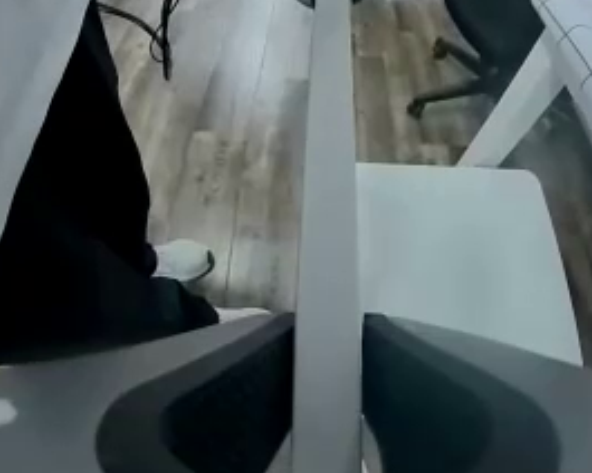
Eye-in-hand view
What depth would a depth sensor at the camera report for the spot at pixel (325, 16)?
about 0.13 metres
Out of the spot at pixel (329, 27) and the spot at pixel (226, 3), which one is the farther away?
the spot at pixel (226, 3)
Depth estimate for the spot at pixel (284, 59), please.
about 1.25 metres
Give me the range from the camera to the spot at pixel (159, 146).
about 1.11 metres
distance camera the spot at pixel (108, 30)
about 1.34 metres
please estimate depth for the spot at pixel (432, 70)
about 1.21 metres
